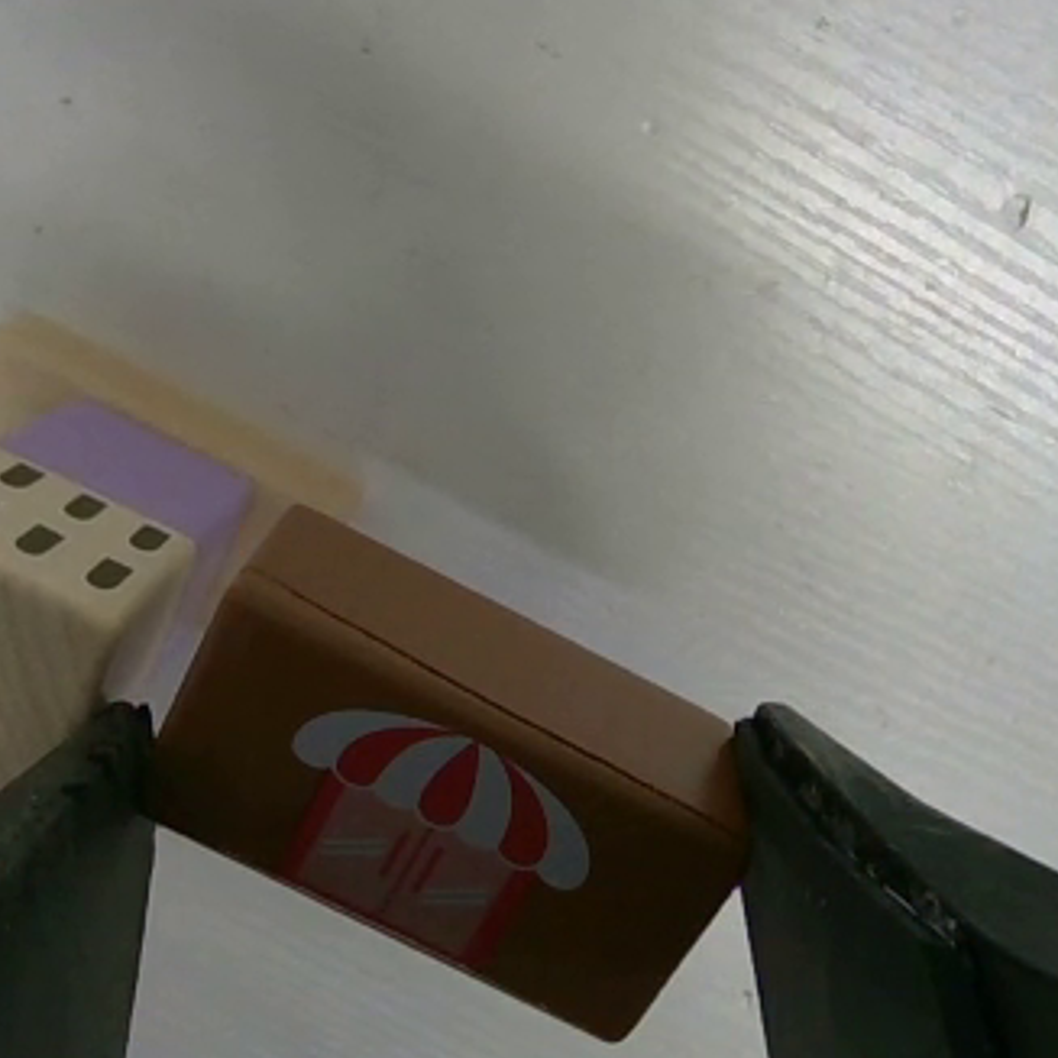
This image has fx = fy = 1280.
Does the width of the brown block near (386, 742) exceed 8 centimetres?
nope
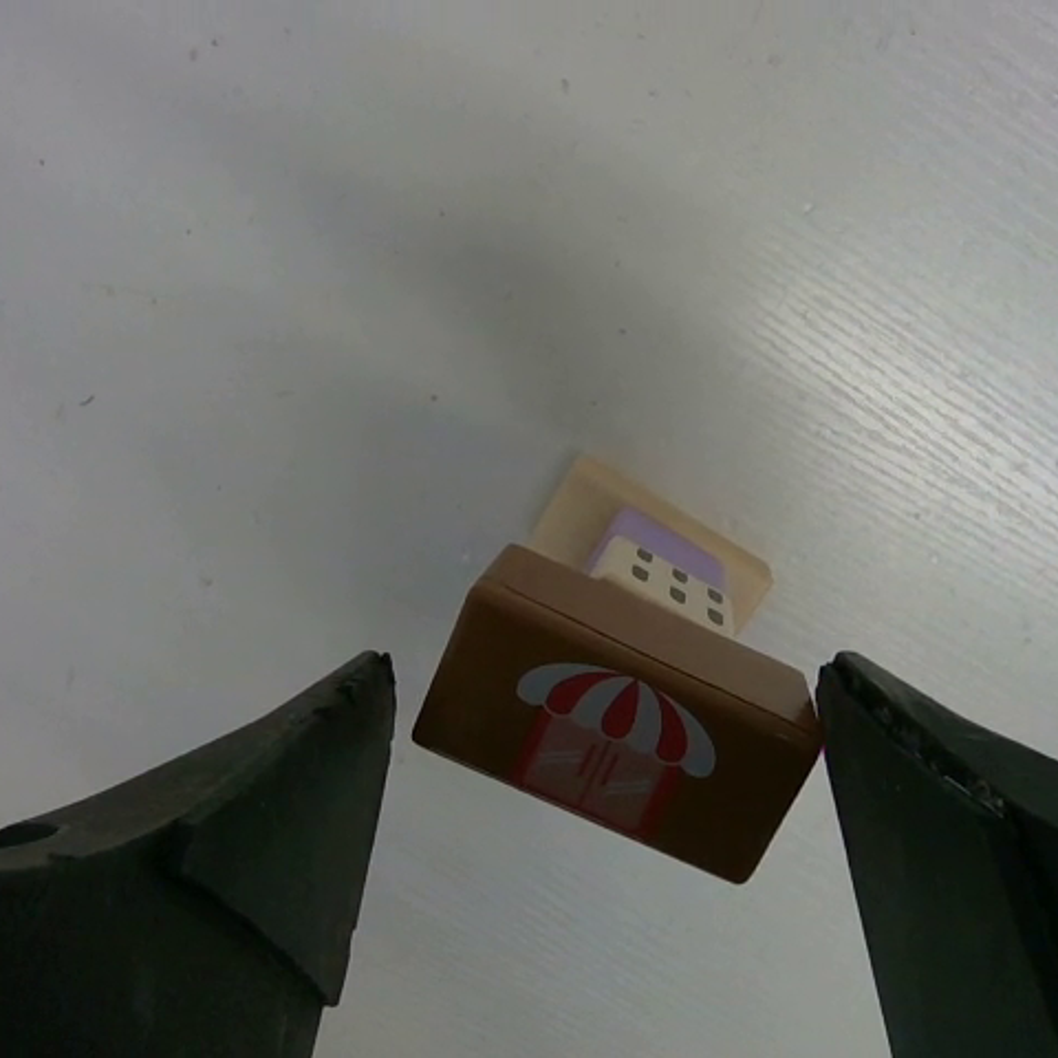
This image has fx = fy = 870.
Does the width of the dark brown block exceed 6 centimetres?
nope
